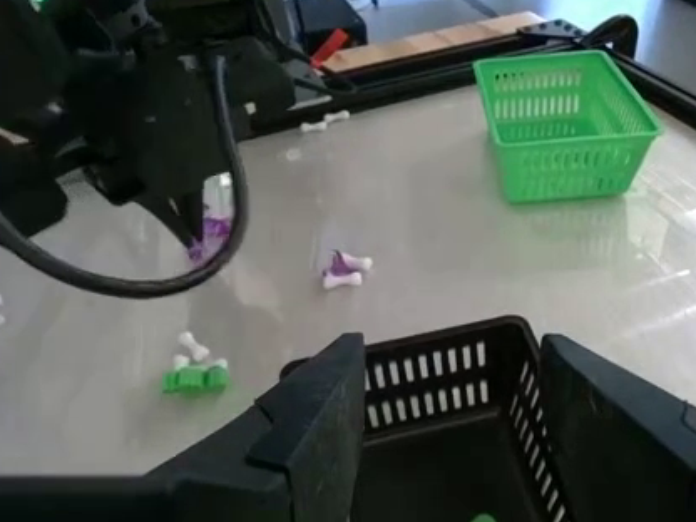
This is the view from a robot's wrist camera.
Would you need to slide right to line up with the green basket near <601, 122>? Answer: yes
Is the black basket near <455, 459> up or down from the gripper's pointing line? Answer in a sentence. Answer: For pointing at the black basket near <455, 459>, the required vertical shift in the gripper's own frame is down.
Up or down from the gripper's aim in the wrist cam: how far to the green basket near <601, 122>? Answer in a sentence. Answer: The vertical component of the green basket near <601, 122>'s offset from the gripper axis, in the wrist image, is 1.2 cm up.
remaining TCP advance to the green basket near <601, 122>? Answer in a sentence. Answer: Along the tool axis, the green basket near <601, 122> sits beyond the tool tip by 37.5 cm.
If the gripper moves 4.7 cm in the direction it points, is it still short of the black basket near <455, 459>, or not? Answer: yes
